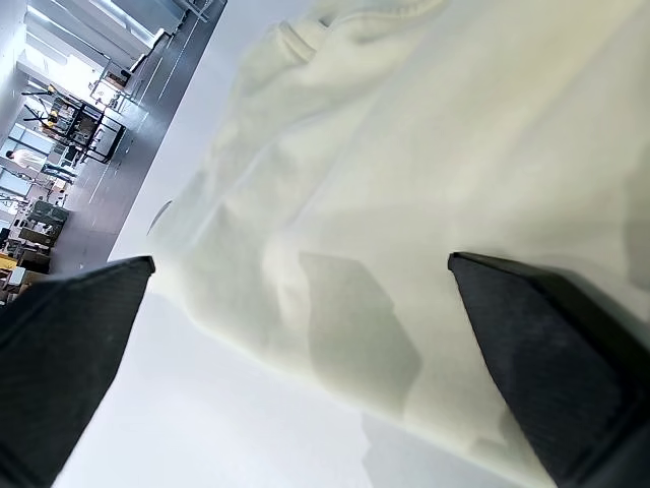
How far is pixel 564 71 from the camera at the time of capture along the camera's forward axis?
0.095 metres

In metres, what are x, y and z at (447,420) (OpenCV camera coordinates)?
(0.033, 0.044, 0.083)

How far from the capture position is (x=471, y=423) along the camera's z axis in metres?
0.079

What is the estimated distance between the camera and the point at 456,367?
86mm

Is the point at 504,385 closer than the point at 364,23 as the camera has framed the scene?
Yes

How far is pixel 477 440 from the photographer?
0.077 m

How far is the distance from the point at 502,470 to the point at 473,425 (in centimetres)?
1.0

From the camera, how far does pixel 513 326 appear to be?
2.61 inches

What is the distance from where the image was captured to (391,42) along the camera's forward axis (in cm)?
16.5

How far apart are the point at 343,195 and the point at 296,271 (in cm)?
4.1

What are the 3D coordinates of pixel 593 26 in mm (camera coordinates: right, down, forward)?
(84, -71, 93)

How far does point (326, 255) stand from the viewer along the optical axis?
131 mm

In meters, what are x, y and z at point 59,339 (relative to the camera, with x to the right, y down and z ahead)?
(-0.052, 0.016, 0.060)

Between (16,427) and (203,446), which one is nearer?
(16,427)

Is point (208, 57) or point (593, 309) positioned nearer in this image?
point (593, 309)

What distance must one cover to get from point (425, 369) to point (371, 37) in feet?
0.616

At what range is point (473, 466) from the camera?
0.247 ft

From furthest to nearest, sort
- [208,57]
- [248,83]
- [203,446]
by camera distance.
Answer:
[208,57] → [248,83] → [203,446]

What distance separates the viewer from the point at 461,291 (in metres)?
0.086

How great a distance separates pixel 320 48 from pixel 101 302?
22.2cm

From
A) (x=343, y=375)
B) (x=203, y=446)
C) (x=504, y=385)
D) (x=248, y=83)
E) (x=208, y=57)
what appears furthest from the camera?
(x=208, y=57)

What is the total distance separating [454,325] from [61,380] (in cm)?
9.5
